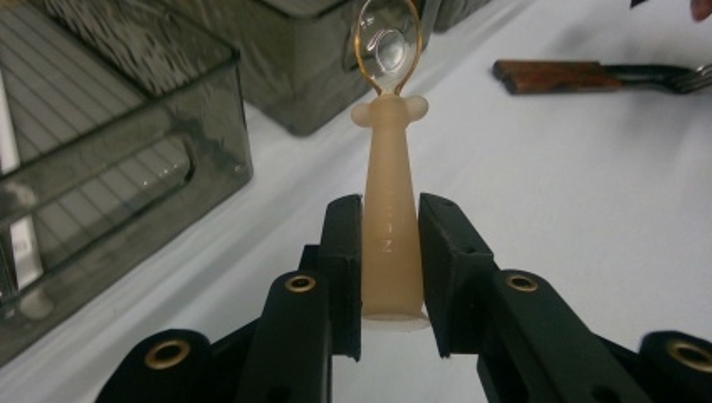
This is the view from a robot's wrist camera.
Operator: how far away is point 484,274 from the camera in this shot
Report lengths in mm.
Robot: ~71mm
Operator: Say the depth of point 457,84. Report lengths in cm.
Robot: ~27.8cm
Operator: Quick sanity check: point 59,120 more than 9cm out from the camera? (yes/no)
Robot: yes
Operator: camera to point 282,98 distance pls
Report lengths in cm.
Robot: ~20.7cm
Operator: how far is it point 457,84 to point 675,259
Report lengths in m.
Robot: ~0.178m
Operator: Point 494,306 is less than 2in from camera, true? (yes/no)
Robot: no
